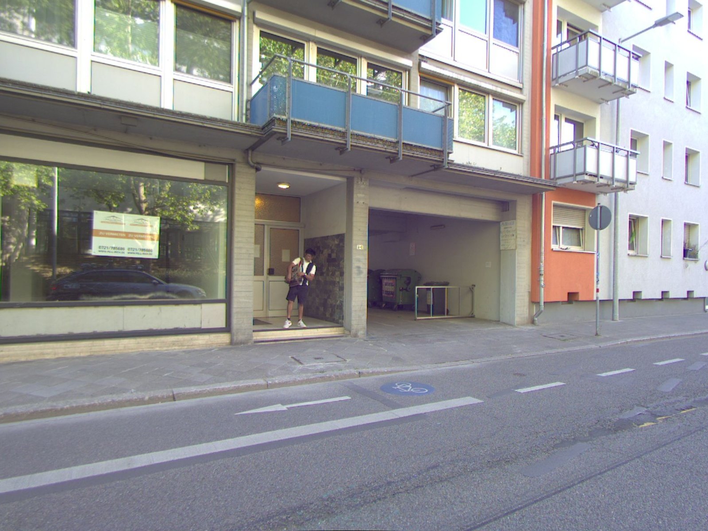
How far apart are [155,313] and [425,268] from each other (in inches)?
394

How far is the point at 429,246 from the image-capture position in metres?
15.4

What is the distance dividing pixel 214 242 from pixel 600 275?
12.0 meters

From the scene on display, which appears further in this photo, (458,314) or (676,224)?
(676,224)

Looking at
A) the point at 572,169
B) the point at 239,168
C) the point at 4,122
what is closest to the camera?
the point at 4,122

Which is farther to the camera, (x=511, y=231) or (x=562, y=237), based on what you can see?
(x=562, y=237)

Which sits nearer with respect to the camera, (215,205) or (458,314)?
(215,205)

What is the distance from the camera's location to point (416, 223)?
16.0m

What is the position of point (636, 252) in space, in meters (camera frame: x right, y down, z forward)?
(9.77, -0.44, 15.13)

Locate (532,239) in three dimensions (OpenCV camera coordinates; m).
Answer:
(5.04, -0.70, 12.34)

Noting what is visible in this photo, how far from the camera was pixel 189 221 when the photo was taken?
37.8 ft

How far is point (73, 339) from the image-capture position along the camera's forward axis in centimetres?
690

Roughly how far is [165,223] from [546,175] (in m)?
13.0

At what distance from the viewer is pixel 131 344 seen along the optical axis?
736 cm

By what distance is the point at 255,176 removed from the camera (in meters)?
9.61

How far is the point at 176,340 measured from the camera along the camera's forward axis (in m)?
7.70

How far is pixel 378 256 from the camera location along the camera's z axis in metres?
18.1

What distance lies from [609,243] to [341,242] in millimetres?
9690

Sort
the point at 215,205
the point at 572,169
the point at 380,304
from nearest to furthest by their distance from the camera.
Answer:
the point at 215,205, the point at 572,169, the point at 380,304

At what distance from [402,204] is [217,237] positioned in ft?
15.0

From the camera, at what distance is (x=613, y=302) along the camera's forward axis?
14.5 meters

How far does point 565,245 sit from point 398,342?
7731 millimetres

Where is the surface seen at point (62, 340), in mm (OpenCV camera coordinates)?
(-4622, 1136, 6853)
